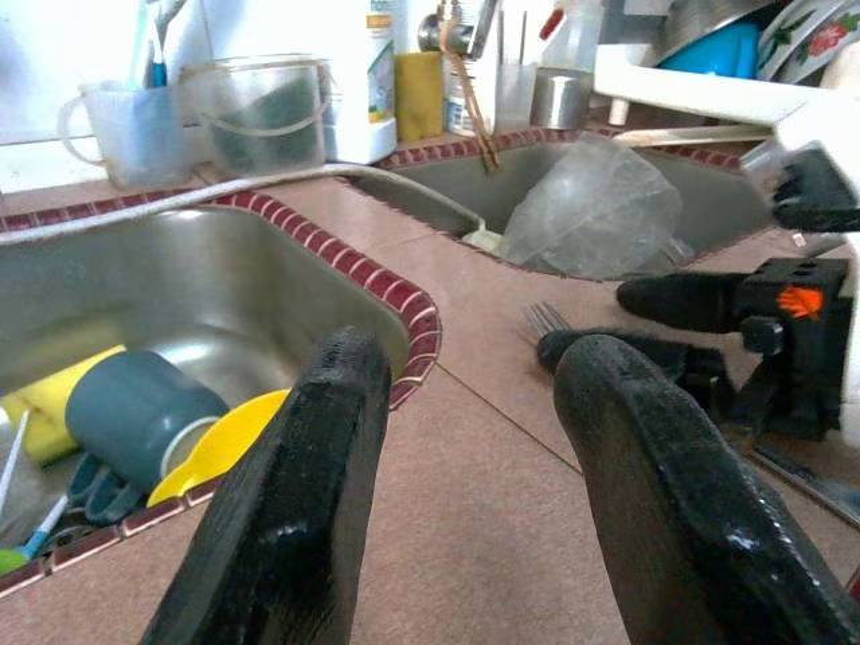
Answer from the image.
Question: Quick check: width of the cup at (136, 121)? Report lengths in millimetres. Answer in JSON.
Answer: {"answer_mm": 102}

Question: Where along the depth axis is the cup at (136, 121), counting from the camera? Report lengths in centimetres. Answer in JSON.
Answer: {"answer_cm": 42.5}

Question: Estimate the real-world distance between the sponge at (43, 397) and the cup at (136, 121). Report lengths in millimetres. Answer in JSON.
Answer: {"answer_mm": 225}

